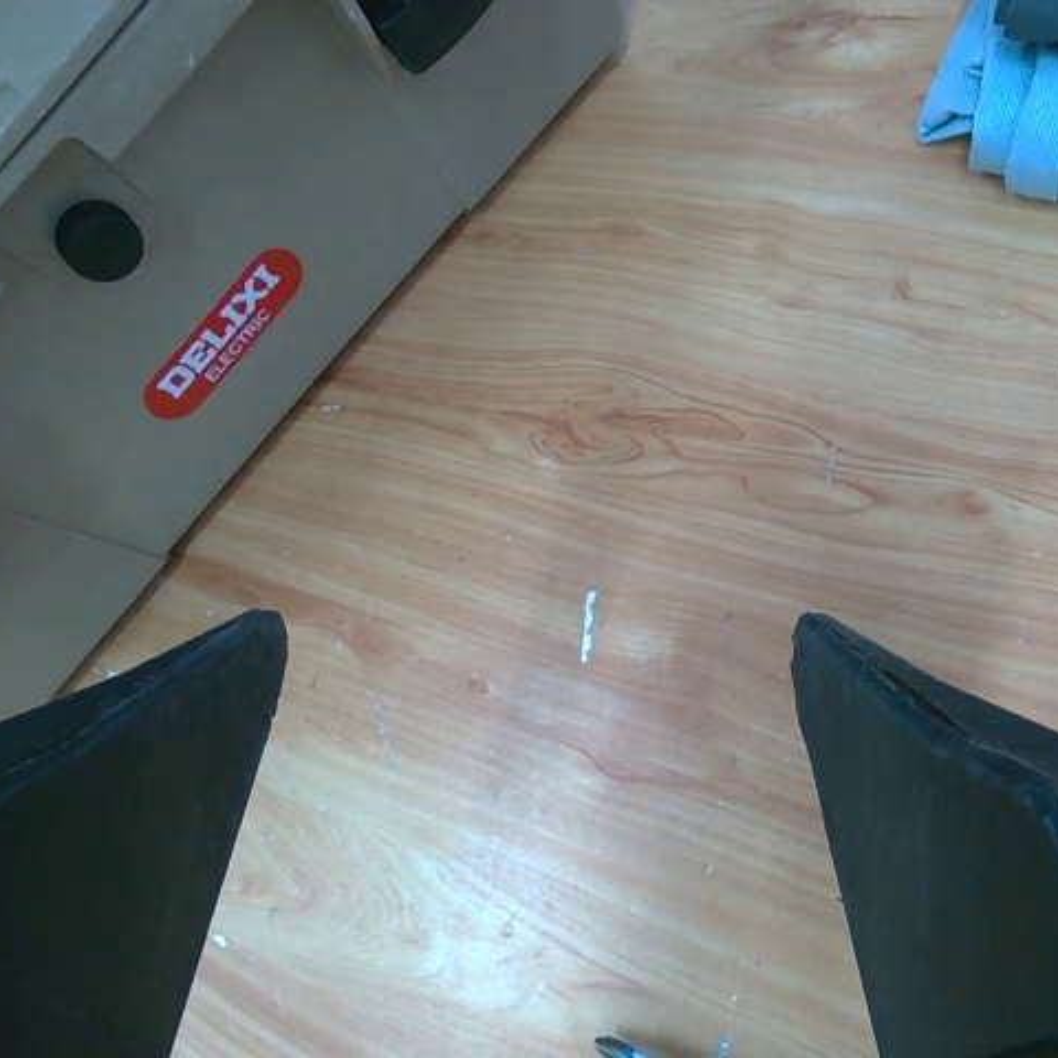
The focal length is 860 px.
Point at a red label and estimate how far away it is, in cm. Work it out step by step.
Location: (272, 281)
Endpoints: (158, 415), (294, 255)
Size in the image = sqrt((294 - 158)**2 + (415 - 255)**2) = 210 px
Real size ~ 7.8 cm
Distance = focal length * real size / size in the image = 860 * 7.8 / 210 = 31.9 cm
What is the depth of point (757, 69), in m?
0.35
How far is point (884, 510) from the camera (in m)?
0.29
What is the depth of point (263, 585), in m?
0.36
